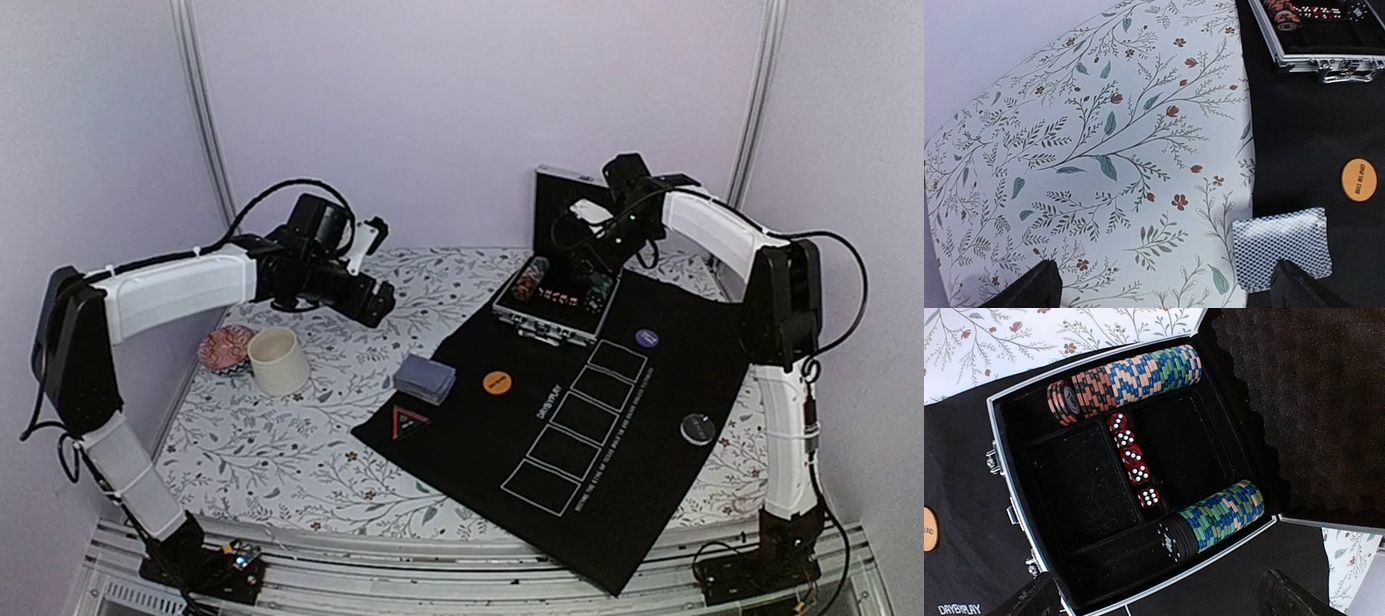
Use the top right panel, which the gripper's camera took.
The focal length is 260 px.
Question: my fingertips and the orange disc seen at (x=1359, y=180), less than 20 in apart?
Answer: yep

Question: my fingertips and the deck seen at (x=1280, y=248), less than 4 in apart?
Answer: nope

